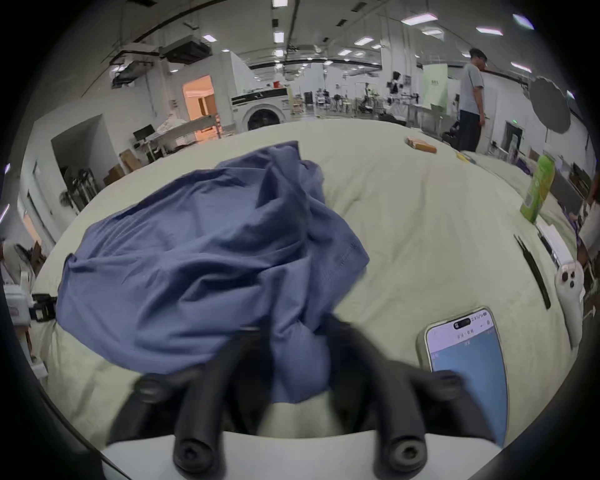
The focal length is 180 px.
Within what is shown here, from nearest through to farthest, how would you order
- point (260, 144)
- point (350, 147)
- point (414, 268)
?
point (414, 268)
point (350, 147)
point (260, 144)

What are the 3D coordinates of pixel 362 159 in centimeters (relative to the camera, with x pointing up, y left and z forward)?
(15.7, -12.0, 30.9)

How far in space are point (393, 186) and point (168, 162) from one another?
2.679 ft

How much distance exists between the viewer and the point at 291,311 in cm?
15.3

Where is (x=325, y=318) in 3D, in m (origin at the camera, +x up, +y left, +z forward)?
(-0.073, -0.023, 0.154)

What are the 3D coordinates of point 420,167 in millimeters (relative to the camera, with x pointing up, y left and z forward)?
(146, -240, 283)

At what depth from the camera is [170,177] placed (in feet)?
1.27

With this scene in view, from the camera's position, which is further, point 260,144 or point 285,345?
point 260,144

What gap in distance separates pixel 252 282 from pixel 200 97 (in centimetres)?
746.7

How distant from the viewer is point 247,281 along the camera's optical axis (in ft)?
0.59

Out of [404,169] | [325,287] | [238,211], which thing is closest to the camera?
[325,287]

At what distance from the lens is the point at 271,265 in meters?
0.18

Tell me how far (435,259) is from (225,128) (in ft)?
23.83

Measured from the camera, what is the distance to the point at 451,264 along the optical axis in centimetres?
12.7

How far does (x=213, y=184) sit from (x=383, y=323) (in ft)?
0.87

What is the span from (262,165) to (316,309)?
0.21m

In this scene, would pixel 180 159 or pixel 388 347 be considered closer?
pixel 388 347

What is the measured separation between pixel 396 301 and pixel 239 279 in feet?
0.50

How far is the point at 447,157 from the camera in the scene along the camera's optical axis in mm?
350

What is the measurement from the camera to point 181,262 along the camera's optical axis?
173 mm

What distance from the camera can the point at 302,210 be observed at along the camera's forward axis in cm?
20.1

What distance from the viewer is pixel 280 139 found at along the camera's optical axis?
484mm

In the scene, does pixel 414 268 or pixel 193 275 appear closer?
pixel 414 268
